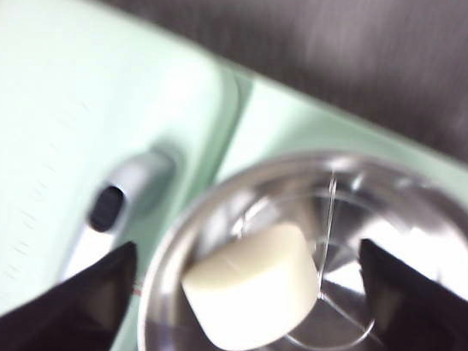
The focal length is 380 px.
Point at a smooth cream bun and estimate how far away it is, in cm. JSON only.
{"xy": [254, 294], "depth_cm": 15.8}
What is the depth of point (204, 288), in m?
0.164
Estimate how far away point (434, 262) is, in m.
0.163
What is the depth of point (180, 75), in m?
0.198
